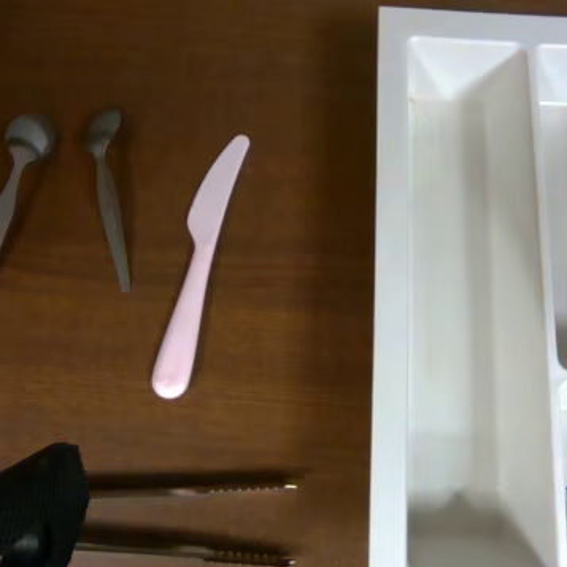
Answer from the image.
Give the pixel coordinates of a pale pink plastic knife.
(199, 272)
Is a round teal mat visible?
No
